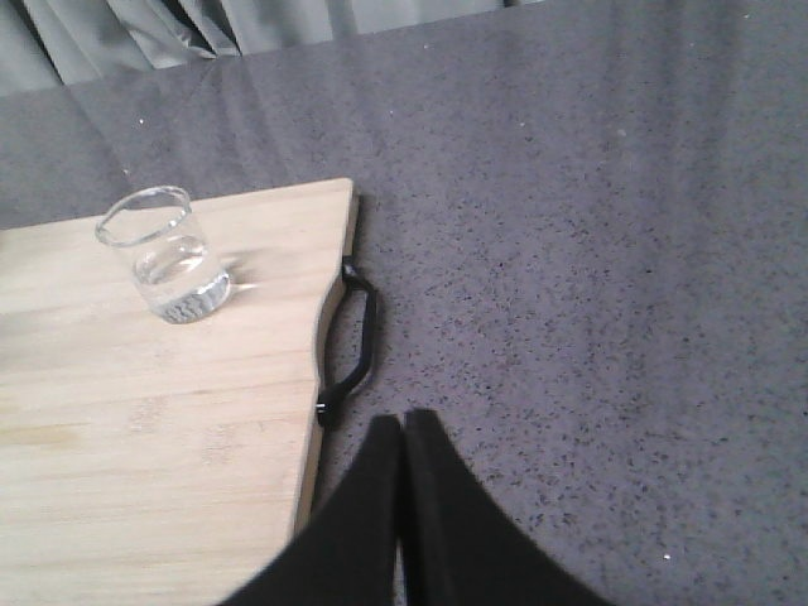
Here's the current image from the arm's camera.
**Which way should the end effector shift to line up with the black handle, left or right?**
Left

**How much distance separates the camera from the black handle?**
~28.5cm

